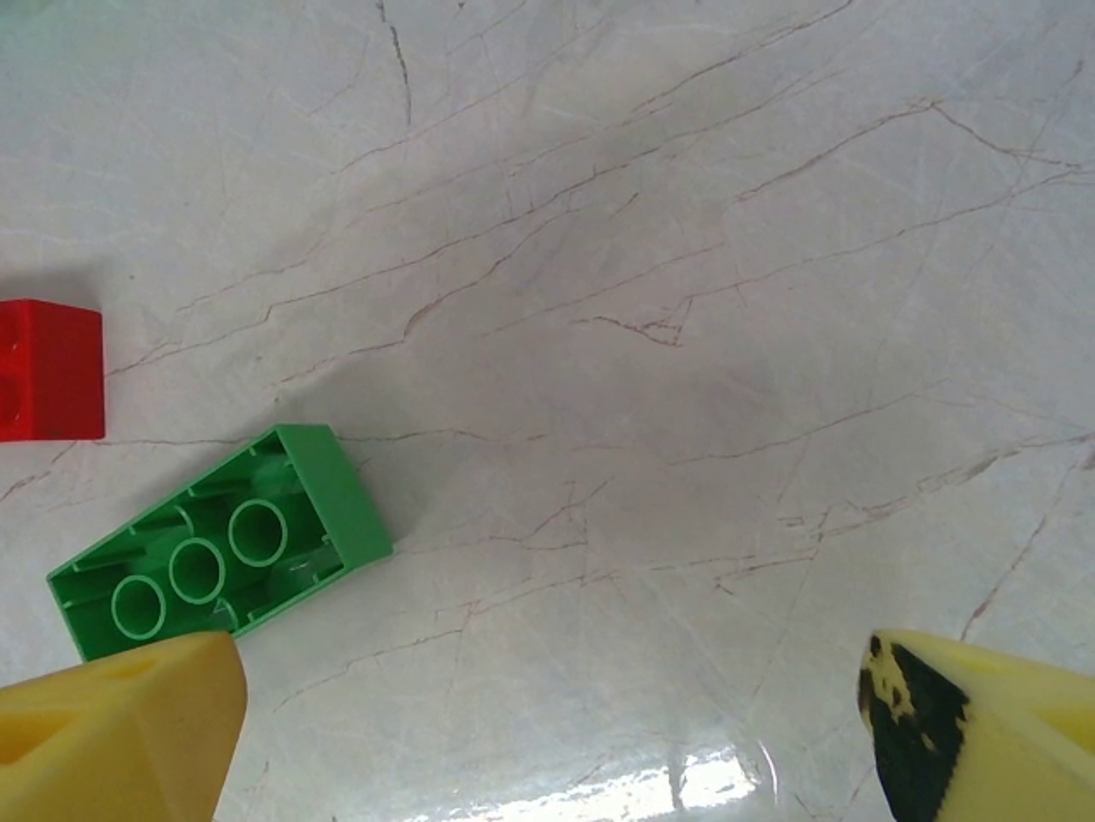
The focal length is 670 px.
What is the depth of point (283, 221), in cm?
15.4
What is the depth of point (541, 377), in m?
0.140
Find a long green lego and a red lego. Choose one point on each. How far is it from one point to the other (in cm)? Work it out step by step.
Long green lego: at (279, 521), depth ≈ 14.1 cm
Red lego: at (52, 343), depth ≈ 15.1 cm
Offset in the image plane ≈ 6.8 cm
Depth offset = 15.1 − 14.1 = 1.0 cm
Total distance = √(offset in the image plane² + depth offset²) = √(6.8² + 1.0²) = 6.9 cm
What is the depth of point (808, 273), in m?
0.129
